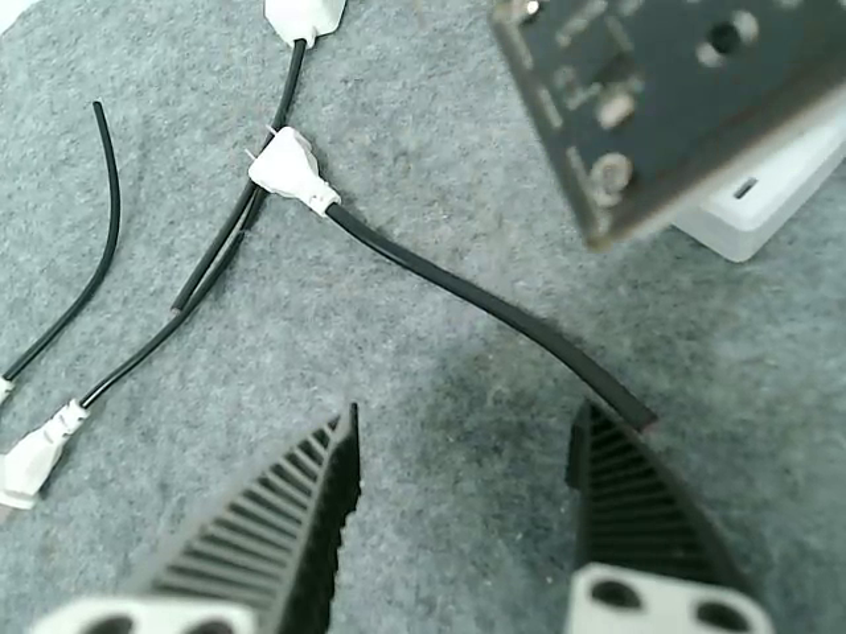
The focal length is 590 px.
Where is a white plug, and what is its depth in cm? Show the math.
Position in the image: (295, 19)
Edges: (271, 23), (339, 23)
Span in pixels = 339 - 271 = 68 px
Real span ≈ 2.4 cm
Distance = focal length × real span / span in pixels = 590 × 2.4 / 68 = 20.8 cm
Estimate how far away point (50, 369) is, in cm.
20.8
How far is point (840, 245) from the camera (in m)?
0.14
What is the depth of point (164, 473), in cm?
17.8
